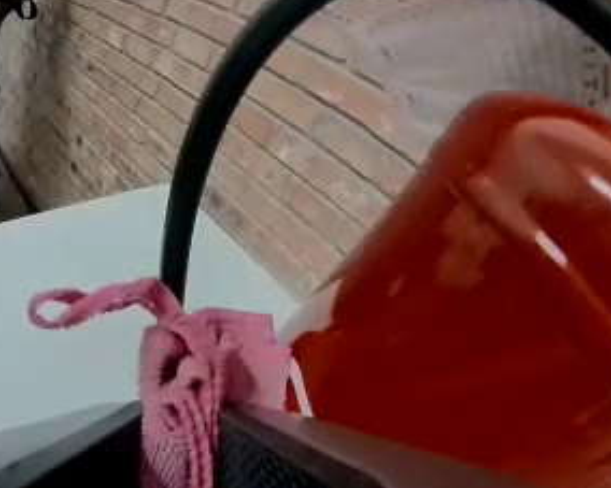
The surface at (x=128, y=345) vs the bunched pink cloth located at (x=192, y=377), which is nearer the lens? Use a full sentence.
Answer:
Of the surface at (x=128, y=345) and the bunched pink cloth located at (x=192, y=377), the one in front from the camera's view is the bunched pink cloth located at (x=192, y=377).
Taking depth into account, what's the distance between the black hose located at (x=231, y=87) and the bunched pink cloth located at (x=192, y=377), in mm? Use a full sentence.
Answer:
Taking depth into account, the black hose located at (x=231, y=87) and the bunched pink cloth located at (x=192, y=377) are 103 mm apart.
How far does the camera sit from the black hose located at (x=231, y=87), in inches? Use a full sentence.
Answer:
The z-distance from the camera to the black hose located at (x=231, y=87) is 4.4 in.
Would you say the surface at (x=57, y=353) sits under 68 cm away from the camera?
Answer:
yes
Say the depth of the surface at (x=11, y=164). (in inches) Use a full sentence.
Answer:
The z-distance from the camera to the surface at (x=11, y=164) is 45.2 in.
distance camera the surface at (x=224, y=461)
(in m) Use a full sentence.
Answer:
The distance between the lens and the surface at (x=224, y=461) is 0.092 m.
